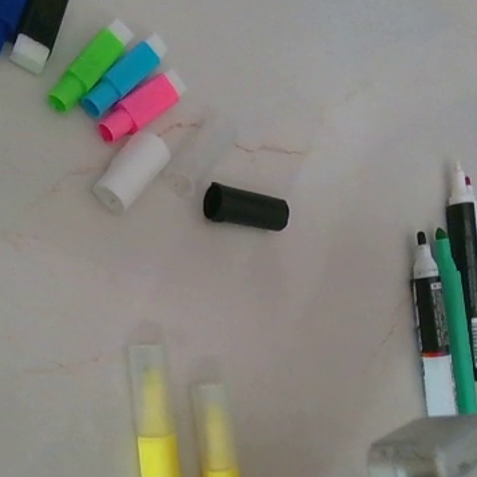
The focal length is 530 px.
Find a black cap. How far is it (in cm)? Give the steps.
Location: (227, 205)
Edge pixels: (203, 199), (286, 220)
Span in the image = sqrt((286 - 203)^2 + (220 - 199)^2) = 86 px
True span ≈ 3.9 cm
Depth = focal length * true span / span in the image = 530 * 3.9 / 86 = 24.0 cm
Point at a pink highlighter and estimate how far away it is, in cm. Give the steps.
Location: (161, 91)
Edge pixels: (130, 93), (150, 121)
Span in the image = sqrt((150 - 130)^2 + (121 - 93)^2) = 34 px
True span ≈ 1.3 cm
Depth = focal length * true span / span in the image = 530 * 1.3 / 34 = 20.3 cm
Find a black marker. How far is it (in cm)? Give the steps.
Location: (461, 219)
Edge pixels: (457, 162), (474, 380)
Span in the image = sqrt((474 - 457)^2 + (380 - 162)^2) = 219 px
True span ≈ 13.2 cm
Depth = focal length * true span / span in the image = 530 * 13.2 / 219 = 31.9 cm
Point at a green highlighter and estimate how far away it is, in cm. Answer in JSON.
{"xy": [107, 46], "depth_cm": 19.5}
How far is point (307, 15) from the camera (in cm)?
26.6
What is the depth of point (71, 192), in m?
0.199
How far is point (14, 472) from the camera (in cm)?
18.4
